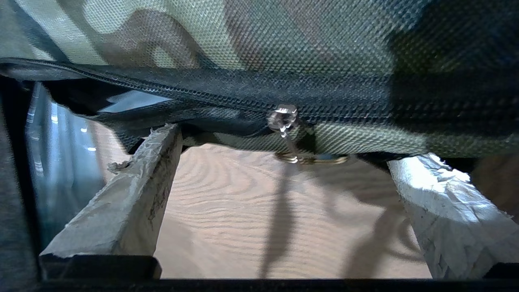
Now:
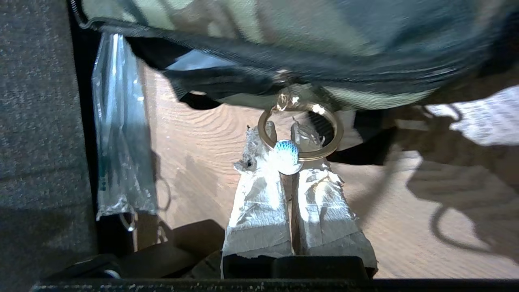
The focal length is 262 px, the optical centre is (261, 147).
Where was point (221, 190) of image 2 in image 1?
[198, 247]
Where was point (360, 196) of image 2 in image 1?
[367, 240]
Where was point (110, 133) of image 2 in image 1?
[55, 194]
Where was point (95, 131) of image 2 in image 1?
[34, 193]
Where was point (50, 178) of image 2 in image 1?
out of view
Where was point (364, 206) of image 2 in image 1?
[375, 251]
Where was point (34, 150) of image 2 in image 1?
out of view
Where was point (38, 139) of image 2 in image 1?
out of view
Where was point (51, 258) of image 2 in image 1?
out of view
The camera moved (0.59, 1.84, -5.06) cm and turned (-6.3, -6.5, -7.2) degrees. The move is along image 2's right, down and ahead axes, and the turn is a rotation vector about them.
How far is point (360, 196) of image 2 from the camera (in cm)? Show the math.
Same point in image 1: (367, 240)
Lens distortion: small
Corrected for the turn = (367, 240) rotated by (6.3, 6.5, 7.2) degrees = (388, 227)
Parallax in y = 227 - 196 = 31 px
Pixels from centre = 227 - 147 = 80 px
Depth = (focal length * move down - pixels from centre * move ahead) / parallax = (262 * 1.84 - 80 * (-5.06)) / 31 = (482.08 - (-404.8)) / 31 = 886.88 / 31 = 28.6 cm
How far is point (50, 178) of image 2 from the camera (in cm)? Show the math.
Same point in image 1: out of view, so can't triangulate
Estimated depth ~ 57.1 cm
